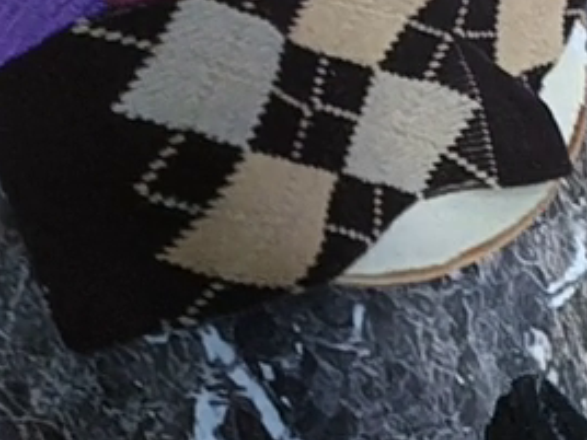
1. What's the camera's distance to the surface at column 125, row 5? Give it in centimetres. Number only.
15.1
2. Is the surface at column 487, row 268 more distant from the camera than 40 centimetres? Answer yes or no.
no
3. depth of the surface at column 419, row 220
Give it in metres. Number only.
0.211
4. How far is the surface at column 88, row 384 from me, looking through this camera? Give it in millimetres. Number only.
176
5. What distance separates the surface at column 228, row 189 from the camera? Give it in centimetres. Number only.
16.5
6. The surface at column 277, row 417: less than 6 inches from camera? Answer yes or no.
no
